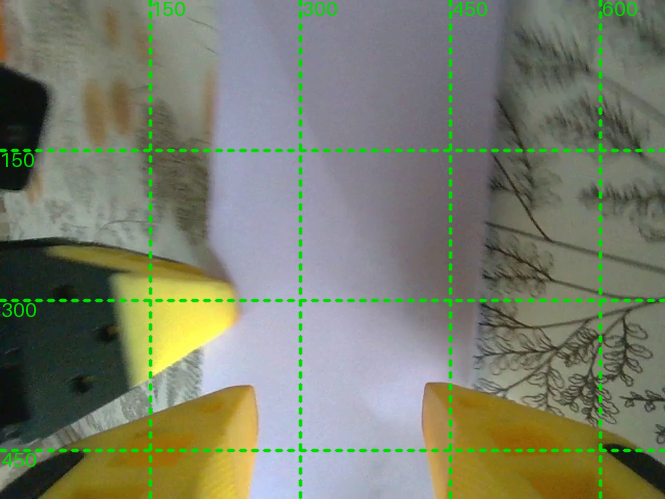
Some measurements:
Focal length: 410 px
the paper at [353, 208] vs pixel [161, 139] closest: The paper at [353, 208].
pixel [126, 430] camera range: 70 millimetres.
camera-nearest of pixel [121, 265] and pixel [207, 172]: Pixel [121, 265].
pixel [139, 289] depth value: 122 millimetres.
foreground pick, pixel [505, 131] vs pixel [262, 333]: Pixel [505, 131].
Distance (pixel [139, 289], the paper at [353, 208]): 69 millimetres.
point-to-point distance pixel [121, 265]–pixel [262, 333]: 56 millimetres.
